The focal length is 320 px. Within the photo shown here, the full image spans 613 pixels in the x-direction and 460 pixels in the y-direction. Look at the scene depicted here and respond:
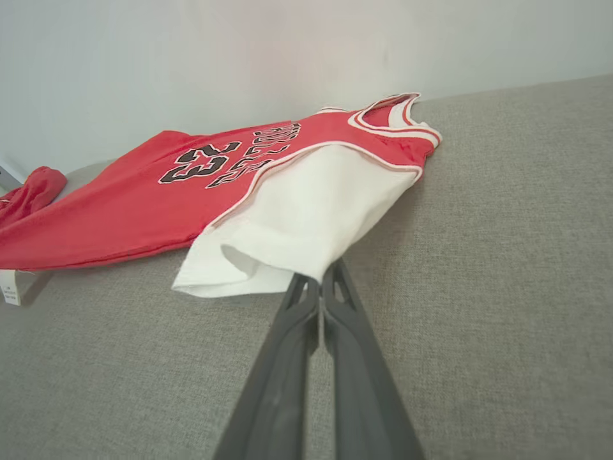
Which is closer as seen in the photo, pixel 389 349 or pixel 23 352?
pixel 389 349

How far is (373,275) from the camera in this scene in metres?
0.17

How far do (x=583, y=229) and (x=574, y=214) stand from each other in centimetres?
1.1

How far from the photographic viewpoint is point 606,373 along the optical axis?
10.9 centimetres

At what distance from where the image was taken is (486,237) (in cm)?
16.4

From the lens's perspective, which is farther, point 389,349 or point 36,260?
point 36,260

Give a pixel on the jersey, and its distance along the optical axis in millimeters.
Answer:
(134, 192), 334 millimeters

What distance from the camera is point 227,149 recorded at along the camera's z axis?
13.99 inches

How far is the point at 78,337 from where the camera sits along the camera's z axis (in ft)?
0.75

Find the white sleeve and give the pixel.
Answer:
[300, 224]

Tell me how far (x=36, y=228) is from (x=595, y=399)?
1.401ft

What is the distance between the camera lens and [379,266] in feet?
0.58

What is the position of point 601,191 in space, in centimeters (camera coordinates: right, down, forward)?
(16.6, -2.2, 15.9)

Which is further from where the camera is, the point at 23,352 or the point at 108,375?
the point at 23,352

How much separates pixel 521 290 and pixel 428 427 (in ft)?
0.25

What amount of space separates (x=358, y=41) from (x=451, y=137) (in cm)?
27.4

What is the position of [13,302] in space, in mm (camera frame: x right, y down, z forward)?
(-250, 62, 276)

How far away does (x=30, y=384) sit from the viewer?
21.8cm

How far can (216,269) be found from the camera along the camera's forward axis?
17.1 cm
